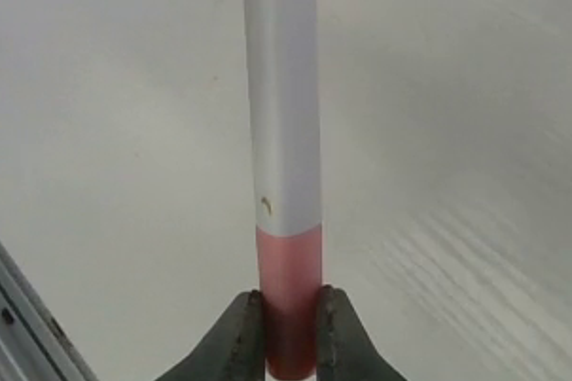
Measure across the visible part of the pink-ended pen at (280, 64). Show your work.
True size: about 1.2 cm
Edge pixels: (248, 66), (315, 62)
Size in the image = sqrt((315 - 248)^2 + (66 - 62)^2) = 67 px
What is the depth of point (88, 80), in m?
0.386
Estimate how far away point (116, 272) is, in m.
0.367
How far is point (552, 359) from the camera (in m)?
0.240
